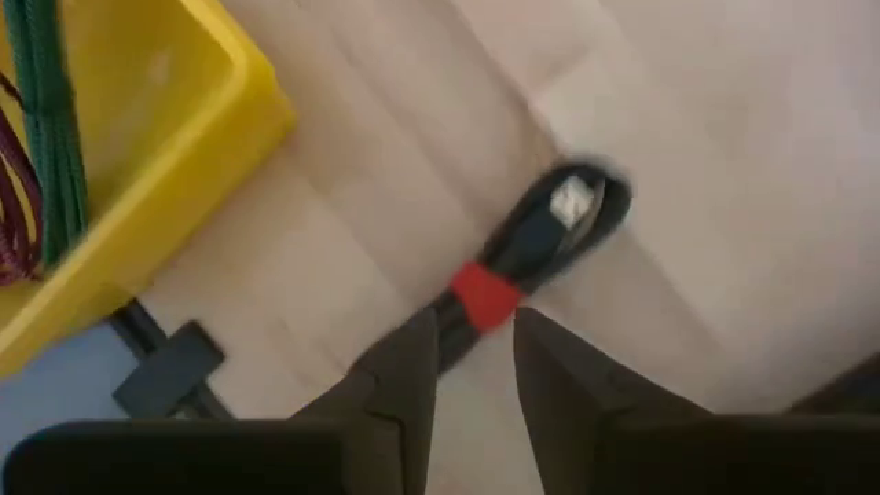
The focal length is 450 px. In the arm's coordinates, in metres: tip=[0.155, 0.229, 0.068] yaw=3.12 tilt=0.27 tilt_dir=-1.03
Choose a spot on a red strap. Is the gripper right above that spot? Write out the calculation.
Red strap: at (487, 294)
Where the gripper would land: (487, 279)
Error right in the image ≈ 0.000 m
Error up in the image ≈ -0.006 m
Image right, in the arm's axes = (cos(yaw), sin(yaw)) = (cos(3.12), sin(3.12)) = (-1.000, 0.022)
Image up, in the arm's axes = (-sin(yaw), cos(yaw)) = (-0.022, -1.000)
Move = error right * image right + error up * image up = 0.000 * (-1.000, 0.022) + (-0.006) * (-0.022, -1.000) = (0.000, 0.006) m
Target = tip + move = (0.155, 0.229) + (0.000, 0.006) = (0.155, 0.235) m
Distance to move = sqrt(0.000^2 + 0.006^2) = 0.006 m
Lined up (within 0.02 m)? 0.006 < 0.02, so yes
